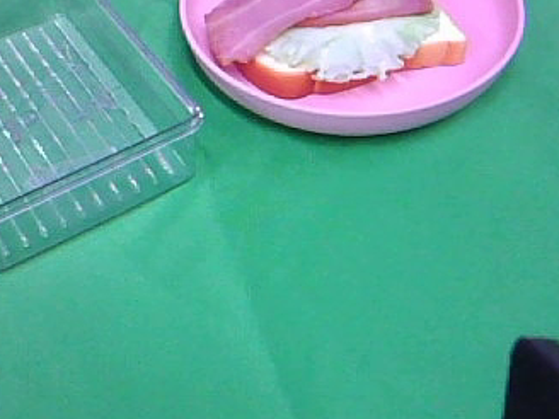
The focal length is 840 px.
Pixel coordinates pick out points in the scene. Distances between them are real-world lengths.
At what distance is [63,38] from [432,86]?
9.30 inches

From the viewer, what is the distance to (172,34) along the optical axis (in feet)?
1.776

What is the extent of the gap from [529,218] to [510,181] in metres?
0.026

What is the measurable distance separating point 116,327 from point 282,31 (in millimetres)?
206

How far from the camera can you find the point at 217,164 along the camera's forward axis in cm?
47.2

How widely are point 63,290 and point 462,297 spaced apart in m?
0.198

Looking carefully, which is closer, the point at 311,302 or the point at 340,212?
the point at 311,302

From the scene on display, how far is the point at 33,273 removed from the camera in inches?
16.71

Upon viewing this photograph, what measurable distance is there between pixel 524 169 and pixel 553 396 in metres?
0.384

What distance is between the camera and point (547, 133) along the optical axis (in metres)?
0.492

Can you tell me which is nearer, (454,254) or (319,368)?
(319,368)

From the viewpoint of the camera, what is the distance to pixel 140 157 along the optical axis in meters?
0.426

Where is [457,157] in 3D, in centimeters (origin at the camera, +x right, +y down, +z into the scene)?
(10.0, -2.9, 47.9)

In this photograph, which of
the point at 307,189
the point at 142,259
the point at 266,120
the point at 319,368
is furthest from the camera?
the point at 266,120

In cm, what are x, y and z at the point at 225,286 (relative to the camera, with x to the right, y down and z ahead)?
(-2.7, 3.9, 42.1)

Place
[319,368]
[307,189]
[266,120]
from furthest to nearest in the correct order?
[266,120]
[307,189]
[319,368]

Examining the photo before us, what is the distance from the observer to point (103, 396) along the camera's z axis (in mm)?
384

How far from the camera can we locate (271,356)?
398 millimetres

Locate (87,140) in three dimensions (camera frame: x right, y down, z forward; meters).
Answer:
(-0.111, -0.040, 0.481)

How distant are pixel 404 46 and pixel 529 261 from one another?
14.9 centimetres

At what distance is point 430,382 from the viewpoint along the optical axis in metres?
0.393

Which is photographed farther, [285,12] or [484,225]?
[285,12]

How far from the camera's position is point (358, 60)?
49.4 cm
